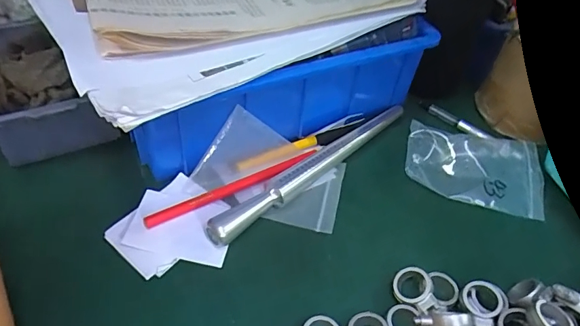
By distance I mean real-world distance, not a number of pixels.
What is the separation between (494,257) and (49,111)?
36.4 centimetres

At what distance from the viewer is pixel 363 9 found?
1.209ft

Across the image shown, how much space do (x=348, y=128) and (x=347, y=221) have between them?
9.5cm

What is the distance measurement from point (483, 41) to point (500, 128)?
0.320ft

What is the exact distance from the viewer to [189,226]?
329mm

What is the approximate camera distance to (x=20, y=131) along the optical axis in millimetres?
341

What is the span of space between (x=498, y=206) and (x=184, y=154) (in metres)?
0.27

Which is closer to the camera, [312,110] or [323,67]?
[323,67]

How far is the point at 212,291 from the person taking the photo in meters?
0.30

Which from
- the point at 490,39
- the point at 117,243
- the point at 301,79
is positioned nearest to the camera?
the point at 117,243

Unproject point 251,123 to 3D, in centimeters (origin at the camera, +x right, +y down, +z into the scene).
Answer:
(-3.2, -3.3, 36.0)

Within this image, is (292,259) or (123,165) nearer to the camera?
(292,259)

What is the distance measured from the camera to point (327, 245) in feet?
1.08

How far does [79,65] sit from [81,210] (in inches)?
4.35

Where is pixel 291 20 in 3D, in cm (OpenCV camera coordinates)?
(0.1, -11.8, 36.0)

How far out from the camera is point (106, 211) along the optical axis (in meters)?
0.34

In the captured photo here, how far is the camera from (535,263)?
0.34 m

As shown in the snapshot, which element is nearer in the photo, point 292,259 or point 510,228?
point 292,259

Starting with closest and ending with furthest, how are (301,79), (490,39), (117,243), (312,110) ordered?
(117,243)
(301,79)
(312,110)
(490,39)

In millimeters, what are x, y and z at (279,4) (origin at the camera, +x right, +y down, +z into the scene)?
(-9, -136, 372)

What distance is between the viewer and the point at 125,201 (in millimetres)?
340

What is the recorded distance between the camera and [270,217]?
1.133ft

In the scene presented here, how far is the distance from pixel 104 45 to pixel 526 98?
0.38 m
